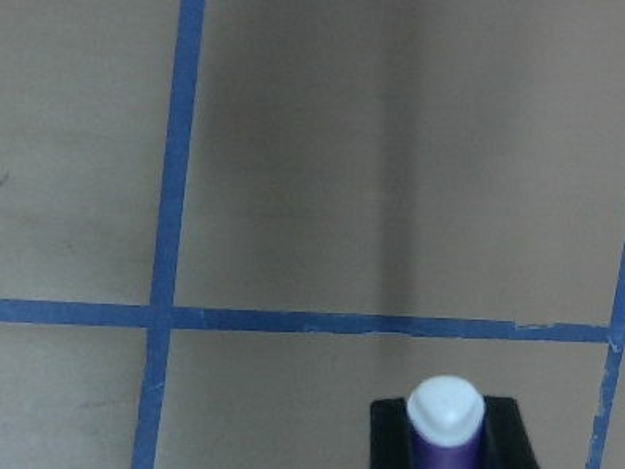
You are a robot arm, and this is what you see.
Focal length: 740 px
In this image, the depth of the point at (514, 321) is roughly 38 centimetres.
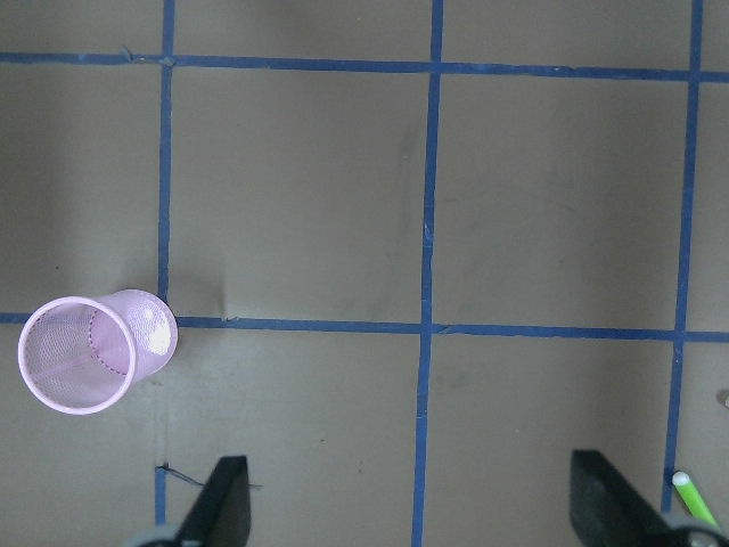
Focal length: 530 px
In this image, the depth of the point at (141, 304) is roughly 45 centimetres.
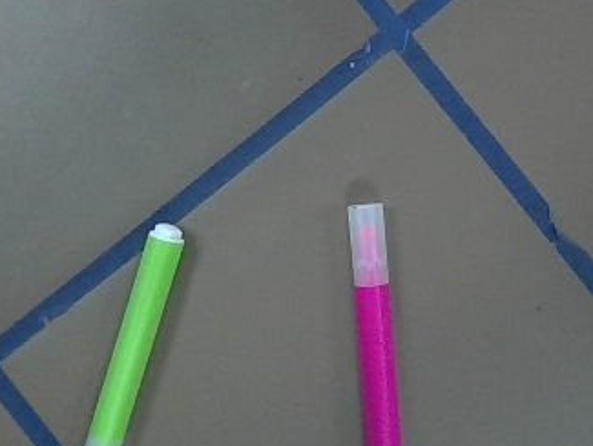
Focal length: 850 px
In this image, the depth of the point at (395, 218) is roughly 37 centimetres.
